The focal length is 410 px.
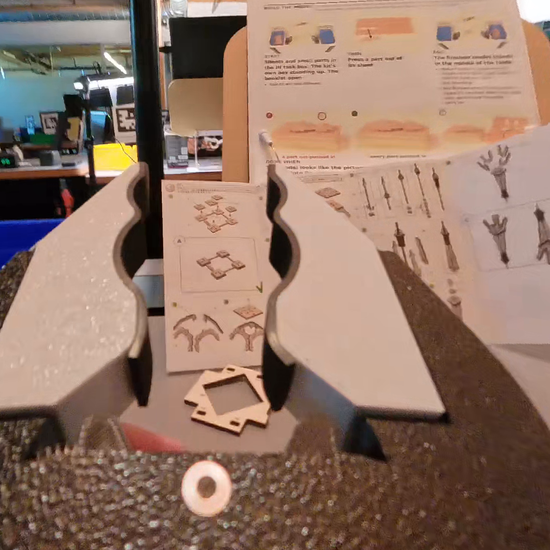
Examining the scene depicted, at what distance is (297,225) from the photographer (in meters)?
0.105

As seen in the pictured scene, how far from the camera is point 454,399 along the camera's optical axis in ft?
0.242

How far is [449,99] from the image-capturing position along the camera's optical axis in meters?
0.424

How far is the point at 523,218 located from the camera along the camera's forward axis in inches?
14.01

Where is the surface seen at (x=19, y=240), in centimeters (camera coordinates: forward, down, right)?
(32.7, -3.2, -22.6)

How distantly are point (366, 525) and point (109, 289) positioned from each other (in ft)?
0.188

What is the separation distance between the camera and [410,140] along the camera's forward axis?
415mm

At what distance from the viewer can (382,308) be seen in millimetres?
87

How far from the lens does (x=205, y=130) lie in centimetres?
157.3

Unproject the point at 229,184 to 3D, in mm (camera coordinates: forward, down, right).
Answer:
(370, -88, -45)

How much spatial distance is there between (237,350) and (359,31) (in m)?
0.360

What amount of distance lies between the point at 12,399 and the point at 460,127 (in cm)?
45.5

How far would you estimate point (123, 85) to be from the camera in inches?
52.66

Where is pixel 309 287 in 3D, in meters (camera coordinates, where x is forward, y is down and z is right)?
(0.089, 0.001, 0.006)

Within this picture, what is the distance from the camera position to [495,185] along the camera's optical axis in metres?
0.367
